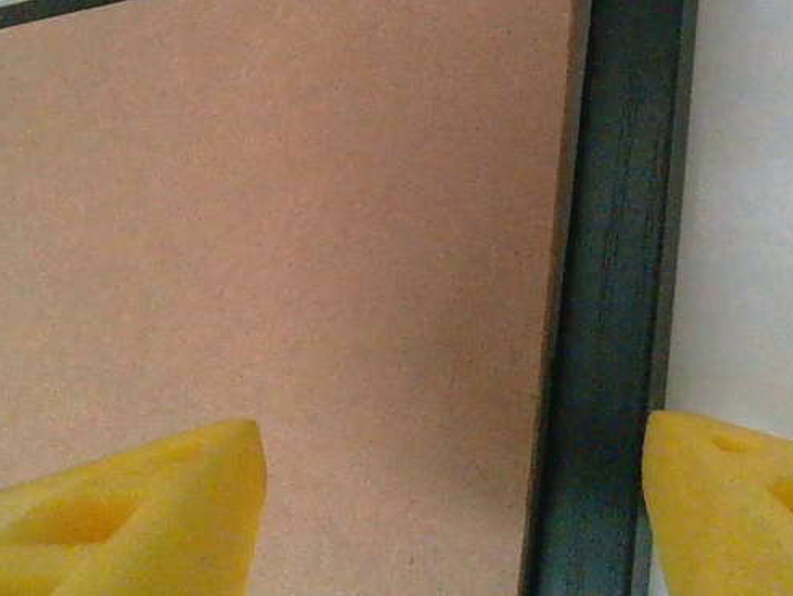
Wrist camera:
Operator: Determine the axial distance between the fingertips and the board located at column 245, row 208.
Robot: ~0.073 m
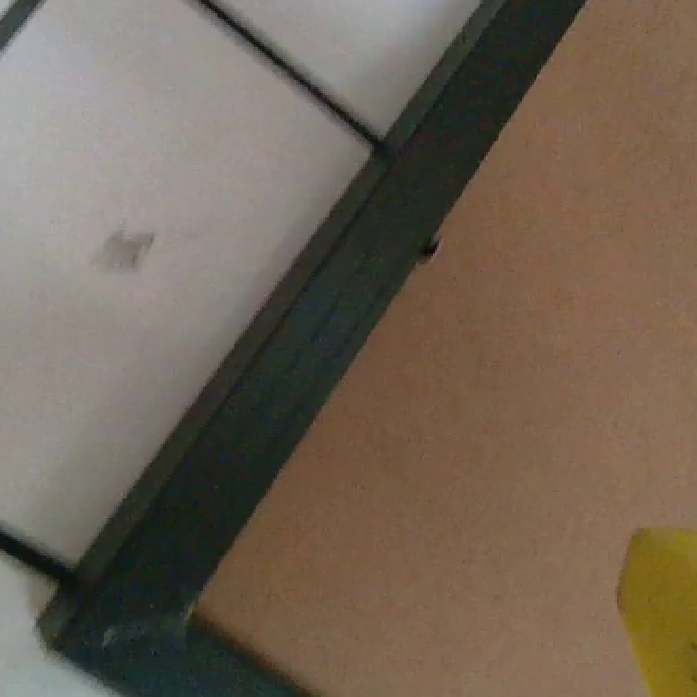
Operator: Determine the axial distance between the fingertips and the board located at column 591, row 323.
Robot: ~0.081 m
